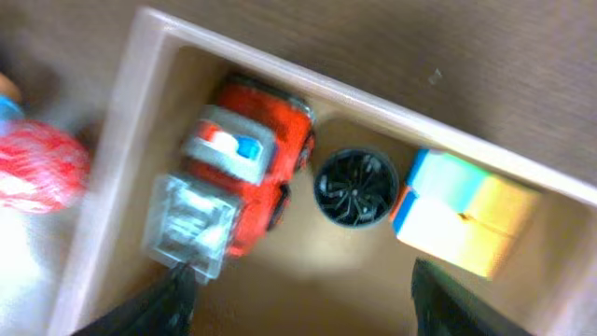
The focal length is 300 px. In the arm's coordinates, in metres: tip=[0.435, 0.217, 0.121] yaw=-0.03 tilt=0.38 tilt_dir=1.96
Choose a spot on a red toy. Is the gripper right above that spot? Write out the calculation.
Red toy: at (247, 97)
Where the gripper would land: (320, 208)
Gap right in the picture ≈ -0.041 m
Gap up in the picture ≈ 0.067 m
Picture right, in the arm's axes = (cos(yaw), sin(yaw)) = (cos(-0.03), sin(-0.03)) = (1.000, -0.030)
Picture up, in the arm's axes = (-sin(yaw), cos(yaw)) = (0.030, 1.000)
Move = gap right * picture right + gap up * picture up = -0.041 * (1.000, -0.030) + 0.067 * (0.030, 1.000) = (-0.039, 0.068) m
Target = tip + move = (0.435, 0.217) + (-0.039, 0.068) = (0.396, 0.285) m
Distance to move = sqrt((-0.039)^2 + 0.068^2) = 0.078 m
Lined up (within 0.02 m)? 0.078 >= 0.02, so no
